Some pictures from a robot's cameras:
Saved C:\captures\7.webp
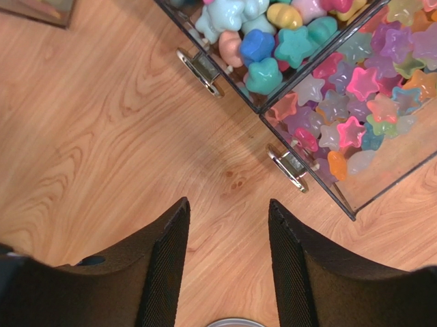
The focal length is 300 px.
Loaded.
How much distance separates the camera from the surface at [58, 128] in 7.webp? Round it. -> 10 inches
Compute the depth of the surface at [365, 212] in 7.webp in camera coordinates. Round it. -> 9 inches
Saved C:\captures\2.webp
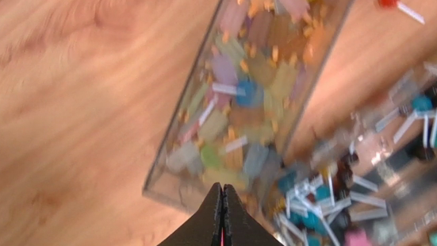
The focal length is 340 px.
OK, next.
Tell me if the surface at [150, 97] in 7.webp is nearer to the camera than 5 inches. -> No
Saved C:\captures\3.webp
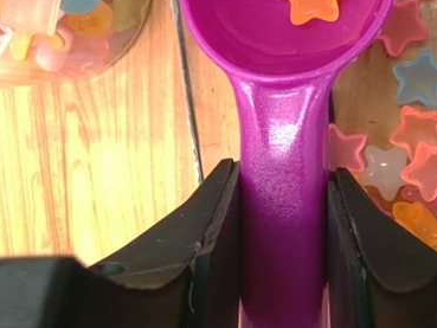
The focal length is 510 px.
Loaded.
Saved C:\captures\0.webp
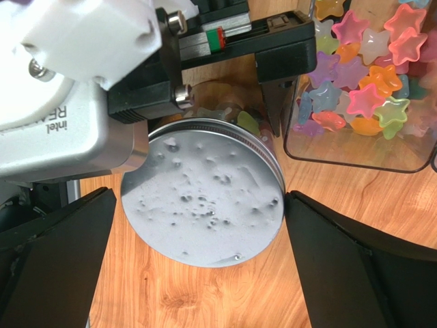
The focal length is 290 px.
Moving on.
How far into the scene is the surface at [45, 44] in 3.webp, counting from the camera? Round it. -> 7 inches
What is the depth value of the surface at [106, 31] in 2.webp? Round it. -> 11 inches
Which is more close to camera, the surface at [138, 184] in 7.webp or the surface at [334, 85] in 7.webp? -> The surface at [334, 85] in 7.webp
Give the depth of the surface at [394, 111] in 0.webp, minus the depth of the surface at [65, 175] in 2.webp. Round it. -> -4 inches
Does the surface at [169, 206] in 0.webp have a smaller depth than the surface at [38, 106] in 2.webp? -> Yes
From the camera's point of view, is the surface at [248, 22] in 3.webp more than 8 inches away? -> No
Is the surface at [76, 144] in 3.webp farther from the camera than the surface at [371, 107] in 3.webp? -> Yes
